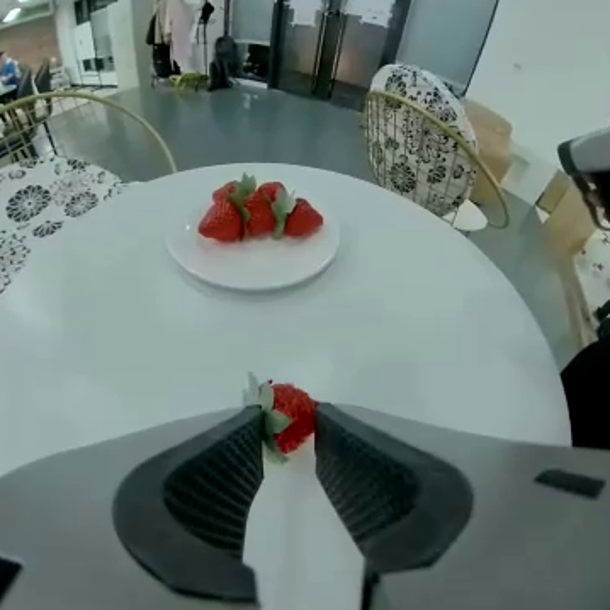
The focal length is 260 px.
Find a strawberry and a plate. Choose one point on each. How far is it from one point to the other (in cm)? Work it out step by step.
Strawberry: at (221, 225), depth ≈ 19.5 cm
Plate: at (255, 264), depth ≈ 19.4 cm
Gap in the image plane ≈ 4.1 cm
Depth gap = 19.5 − 19.4 = 0.1 cm
Straight-line distance = √(gap in the image plane² + depth gap²) = √(4.1² + 0.1²) = 4.1 cm
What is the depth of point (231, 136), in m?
2.094
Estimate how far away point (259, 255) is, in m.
0.200
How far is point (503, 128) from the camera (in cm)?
162.3
